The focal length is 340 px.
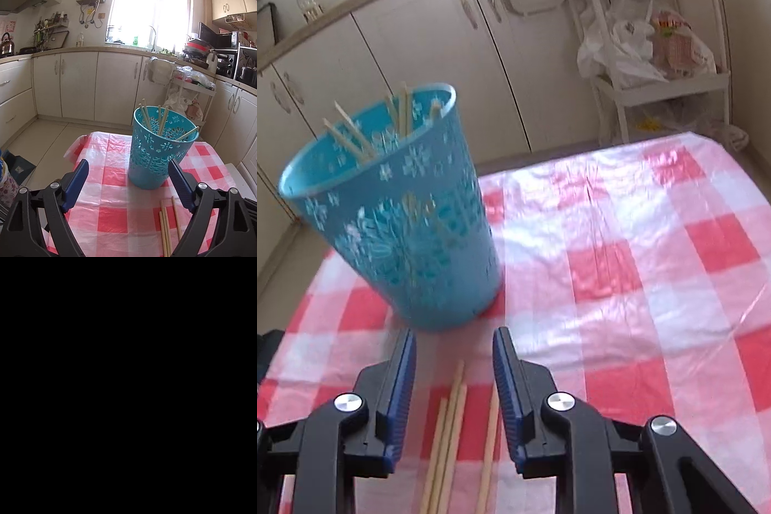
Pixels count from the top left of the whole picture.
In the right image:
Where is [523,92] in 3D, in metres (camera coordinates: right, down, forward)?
(0.045, -0.506, 0.966)

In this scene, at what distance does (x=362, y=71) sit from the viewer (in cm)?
89.4

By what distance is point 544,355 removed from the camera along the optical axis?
229 mm

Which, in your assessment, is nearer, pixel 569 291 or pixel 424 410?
pixel 424 410

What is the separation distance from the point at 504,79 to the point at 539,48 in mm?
150

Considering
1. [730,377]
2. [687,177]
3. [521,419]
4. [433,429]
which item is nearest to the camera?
[521,419]

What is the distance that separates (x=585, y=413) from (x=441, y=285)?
166 mm

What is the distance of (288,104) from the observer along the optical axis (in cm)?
93.9

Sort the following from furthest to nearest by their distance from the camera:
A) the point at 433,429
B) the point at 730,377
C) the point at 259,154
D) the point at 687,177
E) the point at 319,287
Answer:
the point at 259,154 → the point at 319,287 → the point at 687,177 → the point at 433,429 → the point at 730,377

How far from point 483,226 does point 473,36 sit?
86.4cm

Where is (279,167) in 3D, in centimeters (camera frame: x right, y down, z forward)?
(-96.4, -38.2, 113.5)

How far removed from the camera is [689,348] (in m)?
0.20

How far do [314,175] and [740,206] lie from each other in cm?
36.4

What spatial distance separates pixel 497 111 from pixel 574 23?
381mm

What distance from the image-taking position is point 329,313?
0.31 m

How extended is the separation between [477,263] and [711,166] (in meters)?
0.27

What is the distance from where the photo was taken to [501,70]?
91.6 centimetres

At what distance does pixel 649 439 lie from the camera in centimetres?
6.7

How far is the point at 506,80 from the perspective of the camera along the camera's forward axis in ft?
3.08

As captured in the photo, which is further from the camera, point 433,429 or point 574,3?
point 574,3

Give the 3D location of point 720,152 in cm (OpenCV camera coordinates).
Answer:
(23.8, -11.4, 31.8)

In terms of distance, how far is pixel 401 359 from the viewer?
98mm

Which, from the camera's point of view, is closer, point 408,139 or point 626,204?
point 408,139
